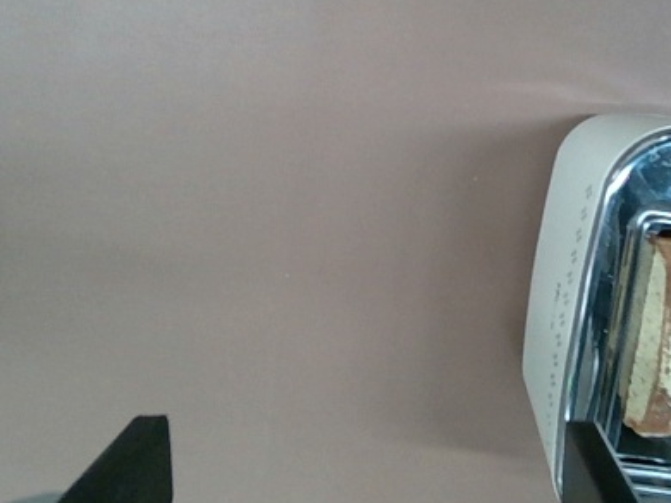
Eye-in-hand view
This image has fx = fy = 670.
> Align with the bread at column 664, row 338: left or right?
right
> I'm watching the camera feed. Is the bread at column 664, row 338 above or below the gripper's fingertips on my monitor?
above
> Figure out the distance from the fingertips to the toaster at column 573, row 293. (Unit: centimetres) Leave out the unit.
24.0
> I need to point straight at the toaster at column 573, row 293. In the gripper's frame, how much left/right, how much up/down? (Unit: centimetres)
10.2 right / 2.4 down
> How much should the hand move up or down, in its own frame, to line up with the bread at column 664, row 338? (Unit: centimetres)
2.9 down
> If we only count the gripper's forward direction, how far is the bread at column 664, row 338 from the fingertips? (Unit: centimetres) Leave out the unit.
15.5
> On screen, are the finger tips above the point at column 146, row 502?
yes
